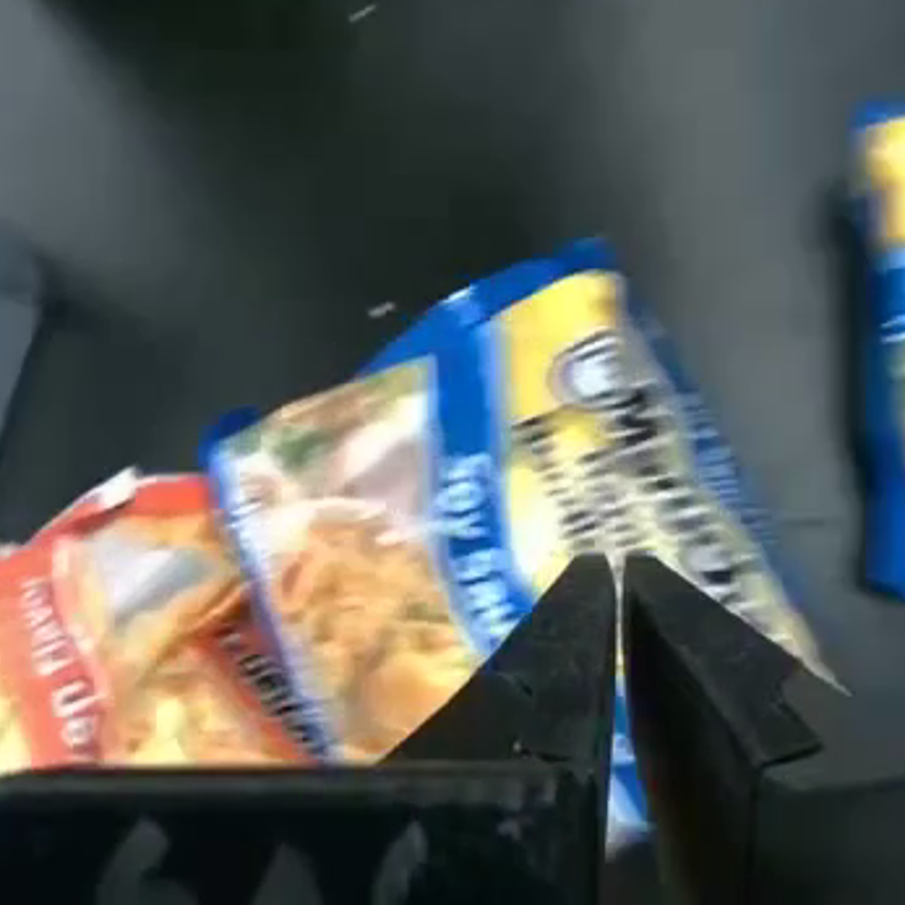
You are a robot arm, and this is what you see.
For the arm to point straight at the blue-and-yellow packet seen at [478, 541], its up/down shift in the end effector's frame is 3.3 centimeters down.
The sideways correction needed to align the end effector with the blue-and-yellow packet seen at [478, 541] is 2.4 centimeters left.
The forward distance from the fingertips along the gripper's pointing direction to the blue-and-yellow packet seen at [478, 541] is 8.0 centimeters.
